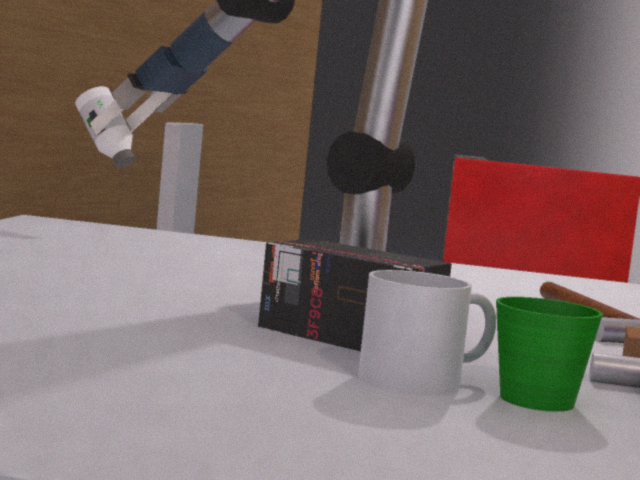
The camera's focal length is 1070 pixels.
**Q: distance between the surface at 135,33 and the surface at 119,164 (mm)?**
3598 millimetres.

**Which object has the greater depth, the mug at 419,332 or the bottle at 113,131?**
The bottle.

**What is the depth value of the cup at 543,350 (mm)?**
850 millimetres.

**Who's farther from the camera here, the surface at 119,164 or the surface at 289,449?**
The surface at 119,164.

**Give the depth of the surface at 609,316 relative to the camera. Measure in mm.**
1258 millimetres.

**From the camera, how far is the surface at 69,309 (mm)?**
1073 millimetres.

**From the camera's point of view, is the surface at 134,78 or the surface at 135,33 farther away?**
The surface at 135,33.

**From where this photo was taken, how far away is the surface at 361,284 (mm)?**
1010 millimetres.

